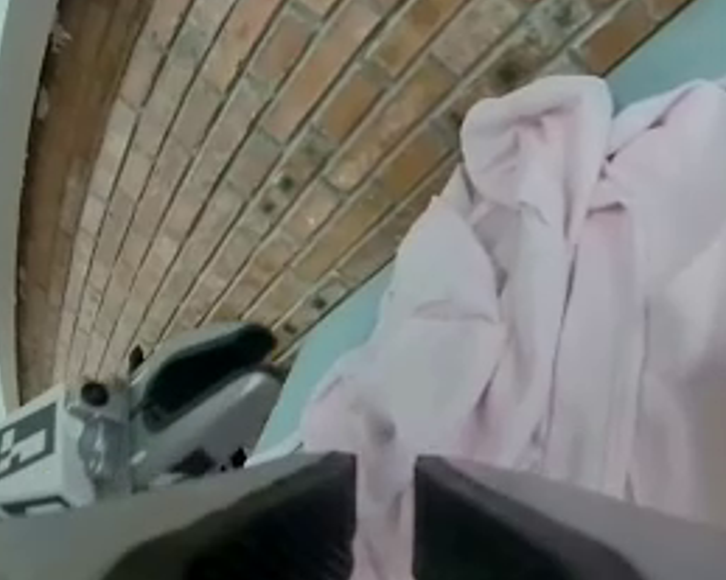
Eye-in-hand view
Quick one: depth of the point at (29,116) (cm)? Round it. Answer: Around 62 cm.
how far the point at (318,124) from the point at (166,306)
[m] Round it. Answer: Around 0.59 m.
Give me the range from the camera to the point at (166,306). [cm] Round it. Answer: Around 92 cm.
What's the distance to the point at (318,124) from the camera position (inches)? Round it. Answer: Around 22 in.
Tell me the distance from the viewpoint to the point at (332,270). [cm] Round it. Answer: Around 72 cm.
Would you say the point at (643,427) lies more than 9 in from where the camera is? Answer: No.
